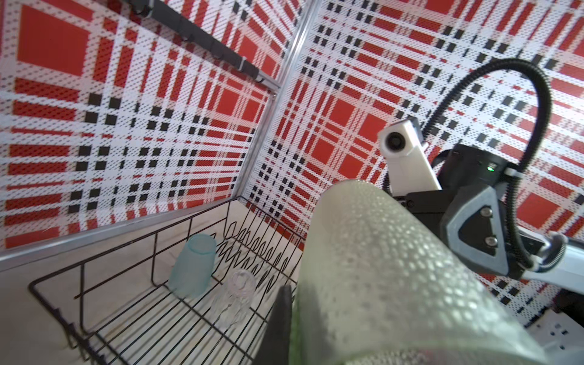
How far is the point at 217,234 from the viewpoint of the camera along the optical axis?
0.625m

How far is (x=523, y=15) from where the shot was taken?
51.7 centimetres

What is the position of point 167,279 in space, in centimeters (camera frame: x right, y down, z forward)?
(-27.8, 19.8, 44.0)

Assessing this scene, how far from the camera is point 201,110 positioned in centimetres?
56.9

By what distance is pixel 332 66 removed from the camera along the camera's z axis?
2.331 ft

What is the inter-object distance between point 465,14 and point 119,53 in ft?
2.726

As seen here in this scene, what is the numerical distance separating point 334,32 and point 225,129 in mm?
481

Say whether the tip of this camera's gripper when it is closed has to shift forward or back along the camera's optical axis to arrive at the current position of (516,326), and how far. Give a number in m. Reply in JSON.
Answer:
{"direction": "back", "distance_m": 0.044}

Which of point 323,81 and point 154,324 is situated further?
point 323,81

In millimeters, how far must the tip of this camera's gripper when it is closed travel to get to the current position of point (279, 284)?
525

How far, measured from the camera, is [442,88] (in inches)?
23.53

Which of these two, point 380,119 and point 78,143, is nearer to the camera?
point 78,143

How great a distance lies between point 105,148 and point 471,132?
913 mm

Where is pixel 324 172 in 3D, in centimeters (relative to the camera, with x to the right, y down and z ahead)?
(10.4, -2.8, 76.1)

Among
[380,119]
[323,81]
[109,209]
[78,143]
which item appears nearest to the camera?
[78,143]

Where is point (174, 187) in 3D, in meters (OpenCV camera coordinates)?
(-0.381, 0.021, 0.640)

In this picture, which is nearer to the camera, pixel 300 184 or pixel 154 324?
pixel 154 324

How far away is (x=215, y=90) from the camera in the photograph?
0.568m

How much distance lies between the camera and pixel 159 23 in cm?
38.7

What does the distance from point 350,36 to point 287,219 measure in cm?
65.2

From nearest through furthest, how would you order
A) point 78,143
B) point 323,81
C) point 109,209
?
point 78,143 → point 109,209 → point 323,81

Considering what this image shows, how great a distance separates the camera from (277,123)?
32.04 inches

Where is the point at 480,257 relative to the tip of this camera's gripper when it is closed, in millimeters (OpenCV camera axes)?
(139, 3, 60)

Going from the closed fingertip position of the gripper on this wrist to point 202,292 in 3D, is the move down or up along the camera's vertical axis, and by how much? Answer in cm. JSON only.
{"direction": "down", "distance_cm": 16.1}

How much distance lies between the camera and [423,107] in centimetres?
62.0

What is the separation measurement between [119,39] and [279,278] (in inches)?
23.73

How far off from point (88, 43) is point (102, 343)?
0.437m
